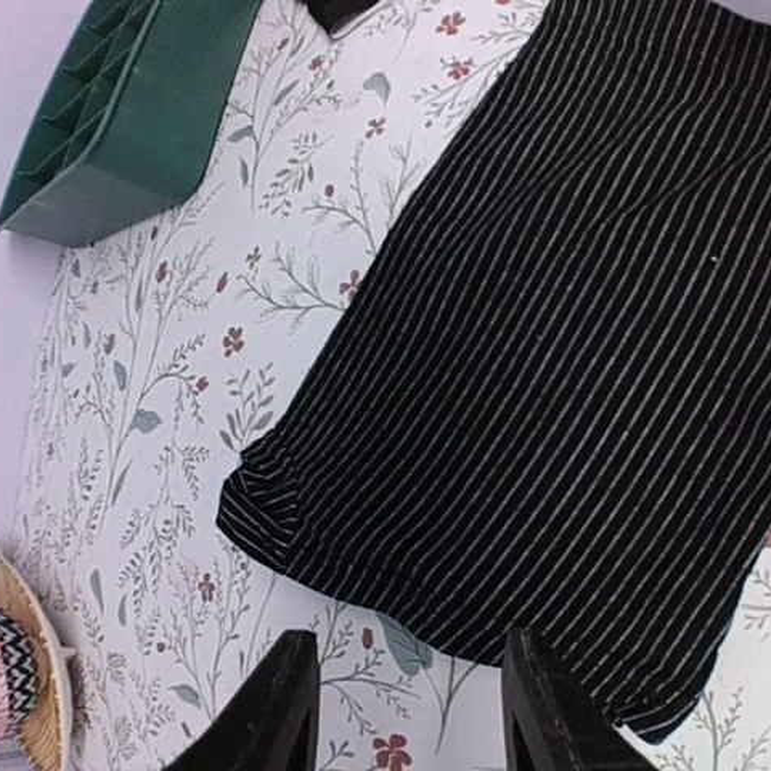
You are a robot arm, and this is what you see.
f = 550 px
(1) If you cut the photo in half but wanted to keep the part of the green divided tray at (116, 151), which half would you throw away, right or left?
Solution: Right
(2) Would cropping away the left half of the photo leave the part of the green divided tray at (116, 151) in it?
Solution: No
